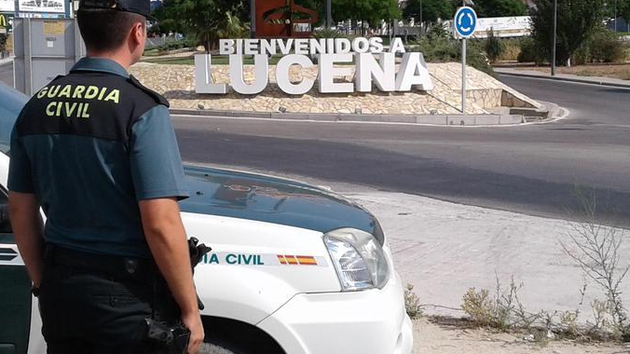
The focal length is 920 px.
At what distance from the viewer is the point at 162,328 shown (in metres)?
2.49

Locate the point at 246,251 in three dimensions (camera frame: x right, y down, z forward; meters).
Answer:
(-0.25, 0.27, 3.37)

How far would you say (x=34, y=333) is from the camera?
131 inches

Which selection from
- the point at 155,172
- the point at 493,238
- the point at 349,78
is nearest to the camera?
the point at 155,172

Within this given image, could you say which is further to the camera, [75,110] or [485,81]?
[485,81]

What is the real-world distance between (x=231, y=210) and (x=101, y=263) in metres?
1.06

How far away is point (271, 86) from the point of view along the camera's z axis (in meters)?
27.3

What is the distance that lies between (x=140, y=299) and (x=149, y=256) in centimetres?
12

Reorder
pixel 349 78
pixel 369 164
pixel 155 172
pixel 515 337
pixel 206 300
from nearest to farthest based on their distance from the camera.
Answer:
pixel 155 172, pixel 206 300, pixel 515 337, pixel 369 164, pixel 349 78

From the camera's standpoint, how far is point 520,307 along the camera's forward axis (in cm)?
577

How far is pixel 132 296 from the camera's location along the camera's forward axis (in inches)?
98.8

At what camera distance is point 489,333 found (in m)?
5.67

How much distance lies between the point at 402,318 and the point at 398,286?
14cm

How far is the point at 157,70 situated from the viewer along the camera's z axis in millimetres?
31145

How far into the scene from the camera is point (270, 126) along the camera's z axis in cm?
2207

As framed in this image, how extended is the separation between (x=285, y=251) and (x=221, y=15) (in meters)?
56.1

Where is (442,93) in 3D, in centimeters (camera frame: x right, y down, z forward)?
(382, -251, 2751)

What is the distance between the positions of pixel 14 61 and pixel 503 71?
48.8 metres

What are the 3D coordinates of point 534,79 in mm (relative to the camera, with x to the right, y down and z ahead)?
(11106, -4936, 46412)

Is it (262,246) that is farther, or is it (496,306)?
(496,306)

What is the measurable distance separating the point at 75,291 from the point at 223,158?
12809 millimetres

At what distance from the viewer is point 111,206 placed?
98.9 inches

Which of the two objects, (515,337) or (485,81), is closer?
(515,337)
